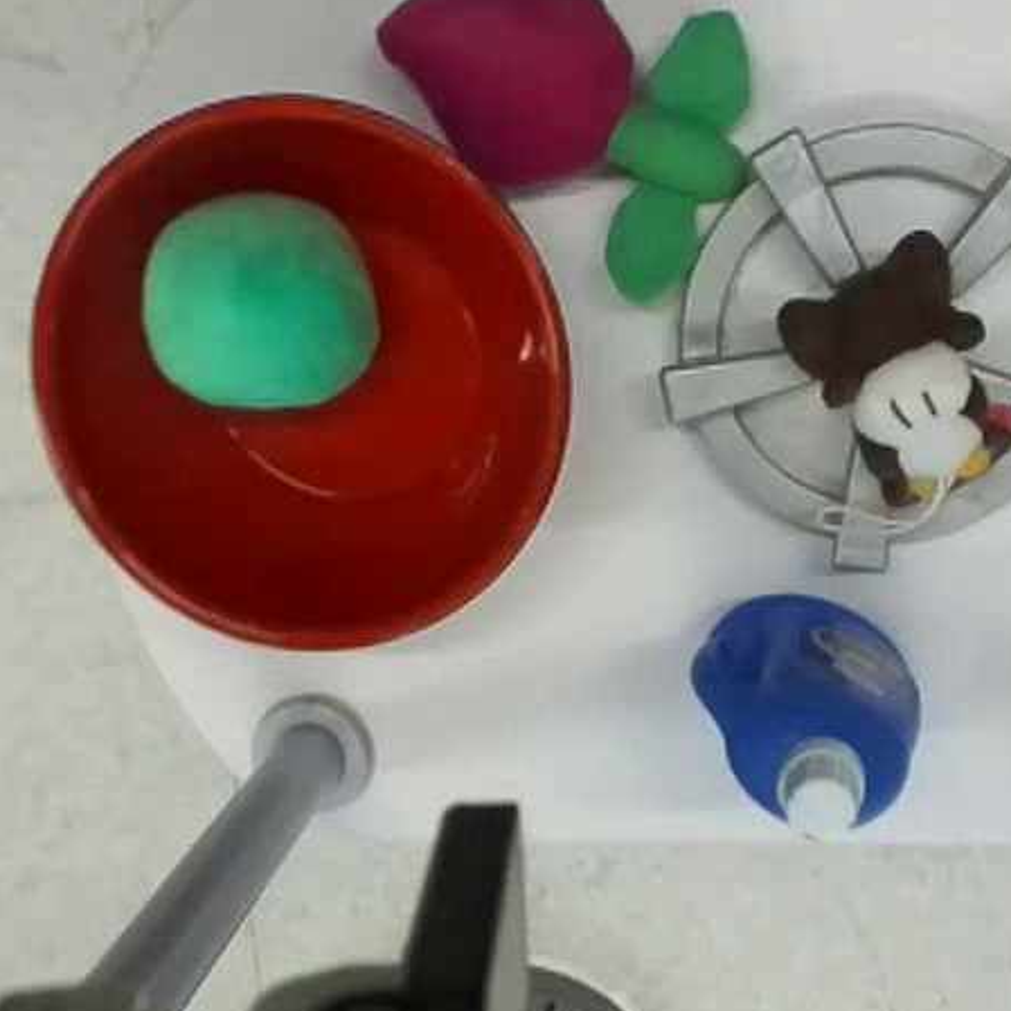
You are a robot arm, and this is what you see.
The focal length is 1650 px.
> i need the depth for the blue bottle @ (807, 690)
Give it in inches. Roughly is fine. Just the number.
20
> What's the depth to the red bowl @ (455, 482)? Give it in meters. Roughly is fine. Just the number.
0.54
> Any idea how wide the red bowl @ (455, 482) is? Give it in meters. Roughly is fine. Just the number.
0.16
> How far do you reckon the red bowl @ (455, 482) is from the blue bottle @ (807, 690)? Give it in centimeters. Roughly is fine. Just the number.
14
